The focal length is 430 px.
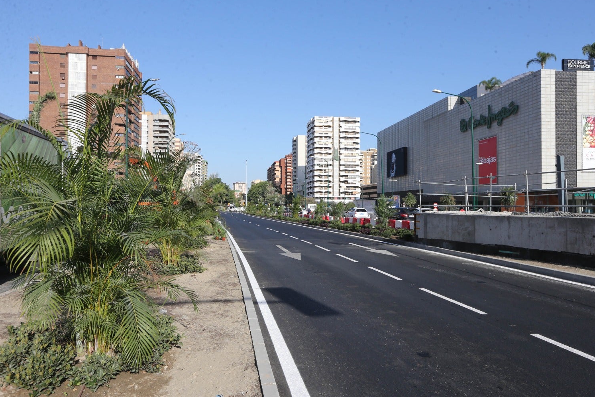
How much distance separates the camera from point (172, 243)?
1271 cm

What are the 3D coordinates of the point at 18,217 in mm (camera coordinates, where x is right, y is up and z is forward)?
(-2941, -199, 4551)

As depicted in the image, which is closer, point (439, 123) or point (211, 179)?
point (211, 179)

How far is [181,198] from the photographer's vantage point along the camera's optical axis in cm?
1396

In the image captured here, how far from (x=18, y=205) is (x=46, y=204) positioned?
650 mm

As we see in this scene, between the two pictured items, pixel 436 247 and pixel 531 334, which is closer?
pixel 531 334

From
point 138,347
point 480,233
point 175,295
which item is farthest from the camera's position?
point 480,233

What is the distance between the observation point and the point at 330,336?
21.6 ft

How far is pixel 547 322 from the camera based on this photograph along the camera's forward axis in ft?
23.4

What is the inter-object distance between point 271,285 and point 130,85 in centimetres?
677

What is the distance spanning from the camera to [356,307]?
8.48m

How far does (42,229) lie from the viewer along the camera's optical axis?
4.21 m

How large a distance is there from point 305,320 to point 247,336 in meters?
1.42

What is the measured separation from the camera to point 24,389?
4378 mm

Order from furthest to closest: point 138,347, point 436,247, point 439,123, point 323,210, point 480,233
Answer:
1. point 439,123
2. point 323,210
3. point 436,247
4. point 480,233
5. point 138,347

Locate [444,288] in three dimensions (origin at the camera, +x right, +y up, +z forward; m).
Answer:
(3.49, -2.12, 10.19)

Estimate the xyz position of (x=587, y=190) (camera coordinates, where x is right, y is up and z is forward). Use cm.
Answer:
(831, 23, 1236)

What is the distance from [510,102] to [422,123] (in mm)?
23038

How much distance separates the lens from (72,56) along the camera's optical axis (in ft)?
246

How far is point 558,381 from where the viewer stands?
4793 mm

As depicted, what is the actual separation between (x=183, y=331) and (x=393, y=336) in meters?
3.20

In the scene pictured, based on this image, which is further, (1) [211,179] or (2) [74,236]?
(1) [211,179]

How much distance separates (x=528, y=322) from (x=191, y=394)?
5647 mm
